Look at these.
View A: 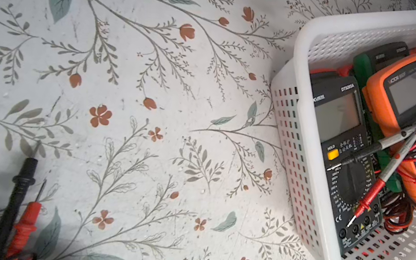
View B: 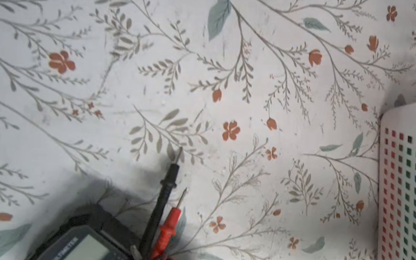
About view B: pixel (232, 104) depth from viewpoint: 26.5 cm
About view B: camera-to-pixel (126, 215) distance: 26.3 cm
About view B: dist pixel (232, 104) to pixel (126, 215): 11.6 cm
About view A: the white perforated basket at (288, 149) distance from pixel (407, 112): 13.6 cm
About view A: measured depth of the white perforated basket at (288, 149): 32.0 cm
